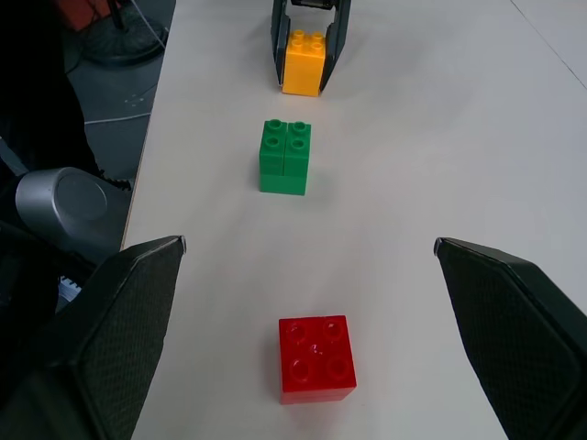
Q: Can you estimate how wide the green cube at pixel (271, 150) actually is?
A: 1.4 cm
Q: would the orange-yellow cube at pixel (306, 49) be more than 7 cm across
A: no
Q: How big is the green cube at pixel (271, 150) along its longest side?
A: 3.5 cm
